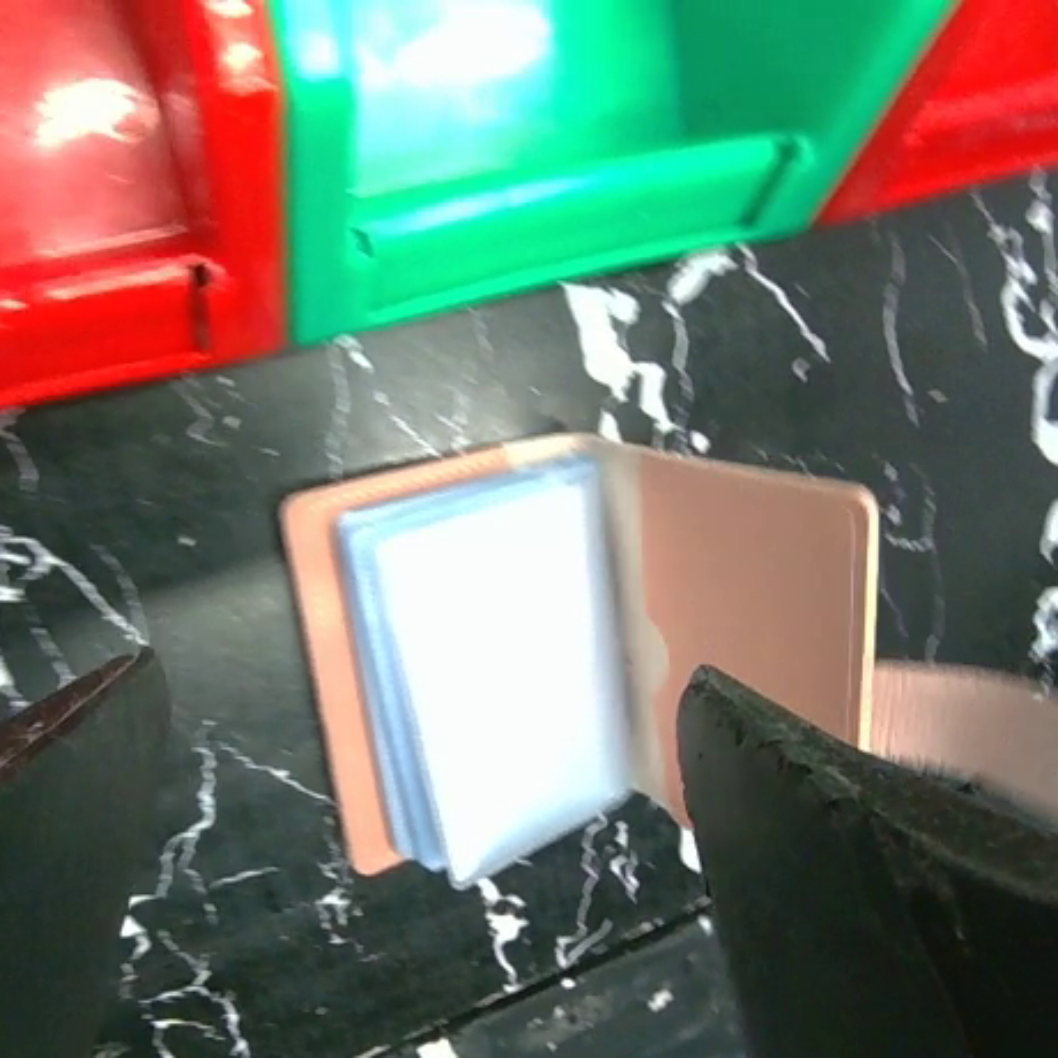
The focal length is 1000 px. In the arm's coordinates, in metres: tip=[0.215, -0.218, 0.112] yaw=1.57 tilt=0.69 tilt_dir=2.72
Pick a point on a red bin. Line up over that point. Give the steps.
Red bin: pixel (1054, 81)
Where the gripper would land: (292, 540)
Error right in the image ≈ 0.165 m
Error up in the image ≈ 0.103 m
Image right, in the arm's axes = (cos(yaw), sin(yaw)) = (cos(1.57), sin(1.57)) = (0.001, 1.000)
Image up, in the arm's axes = (-sin(yaw), cos(yaw)) = (-1.000, 0.001)
Move = error right × image right + error up × image up = 0.165 × (0.001, 1.000) + 0.103 × (-1.000, 0.001) = (-0.103, 0.165) m
Target = tip + move = (0.215, -0.218) + (-0.103, 0.165) = (0.112, -0.053) m
Distance to move = √((-0.103)² + 0.165²) = 0.195 m
Lined up before moving (within 0.02 m)? 0.195 ≥ 0.02, so no
